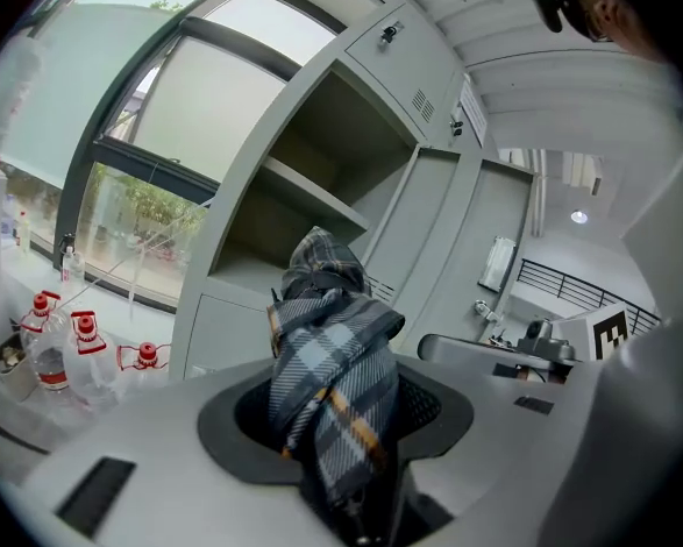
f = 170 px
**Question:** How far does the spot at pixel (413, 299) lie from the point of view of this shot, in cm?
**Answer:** Close to 29.2cm.

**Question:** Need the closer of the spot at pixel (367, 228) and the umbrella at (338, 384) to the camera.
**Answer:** That would be the umbrella at (338, 384).

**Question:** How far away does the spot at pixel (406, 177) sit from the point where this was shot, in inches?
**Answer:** Approximately 13.3in.

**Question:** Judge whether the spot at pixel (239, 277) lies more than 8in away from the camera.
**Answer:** yes

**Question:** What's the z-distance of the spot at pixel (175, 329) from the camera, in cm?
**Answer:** 20.8cm from the camera.

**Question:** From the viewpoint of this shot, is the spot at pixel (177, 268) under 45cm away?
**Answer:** no

